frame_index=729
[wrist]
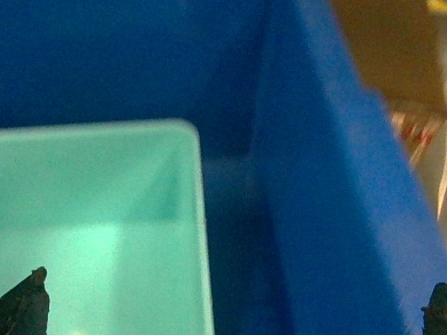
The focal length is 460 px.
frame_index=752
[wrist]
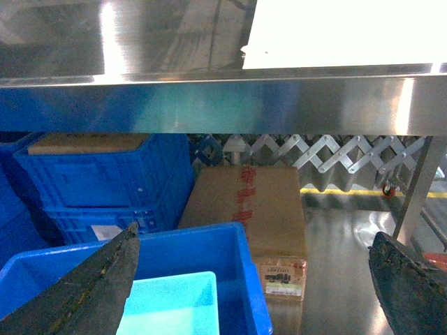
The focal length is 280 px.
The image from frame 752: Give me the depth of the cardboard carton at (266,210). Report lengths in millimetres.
~875 millimeters.
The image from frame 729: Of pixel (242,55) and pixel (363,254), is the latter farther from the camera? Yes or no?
No.
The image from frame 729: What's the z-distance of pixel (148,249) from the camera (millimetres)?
~310 millimeters.
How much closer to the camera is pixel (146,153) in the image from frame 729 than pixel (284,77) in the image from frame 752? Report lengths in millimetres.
58 millimeters.
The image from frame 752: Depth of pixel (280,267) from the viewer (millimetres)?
~730 millimeters.
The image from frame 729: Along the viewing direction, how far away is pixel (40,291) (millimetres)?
~91 millimeters.
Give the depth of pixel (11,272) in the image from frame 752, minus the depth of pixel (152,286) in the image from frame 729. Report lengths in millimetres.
247 millimeters.
